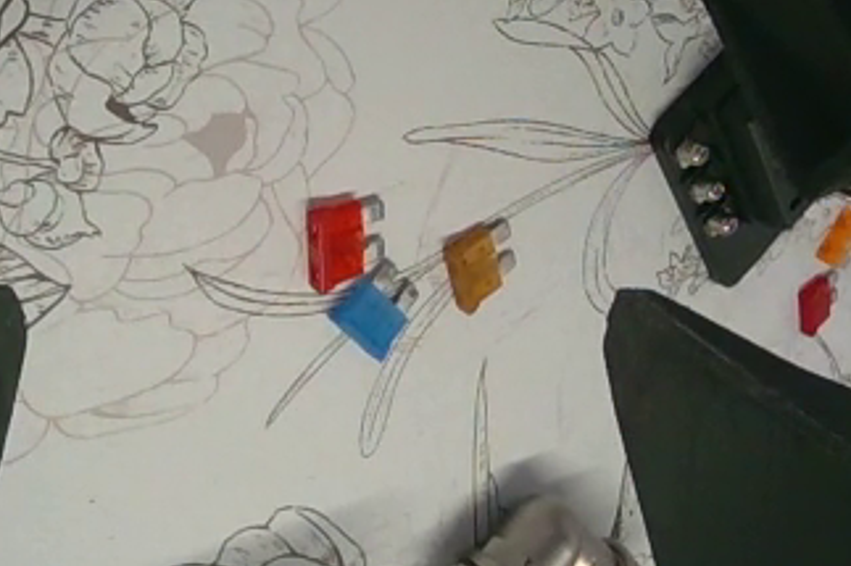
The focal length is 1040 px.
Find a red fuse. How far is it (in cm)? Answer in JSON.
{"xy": [338, 243], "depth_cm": 22.4}
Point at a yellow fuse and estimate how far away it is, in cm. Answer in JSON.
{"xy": [472, 256], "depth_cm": 24.9}
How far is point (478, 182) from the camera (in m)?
0.245
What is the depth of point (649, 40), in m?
0.259
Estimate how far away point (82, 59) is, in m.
0.183
